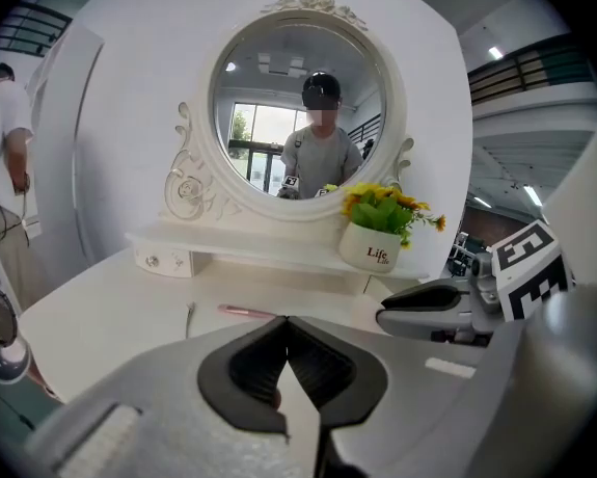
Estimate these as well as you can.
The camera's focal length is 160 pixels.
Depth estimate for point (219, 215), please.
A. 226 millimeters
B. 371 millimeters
B

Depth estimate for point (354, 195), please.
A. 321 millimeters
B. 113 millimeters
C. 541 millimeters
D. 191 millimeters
A

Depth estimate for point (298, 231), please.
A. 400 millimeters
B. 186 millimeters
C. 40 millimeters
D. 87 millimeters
A

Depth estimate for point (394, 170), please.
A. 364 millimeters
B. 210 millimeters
A

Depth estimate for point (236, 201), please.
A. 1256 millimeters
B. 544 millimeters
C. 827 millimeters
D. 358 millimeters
D

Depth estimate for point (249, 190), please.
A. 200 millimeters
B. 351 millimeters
B

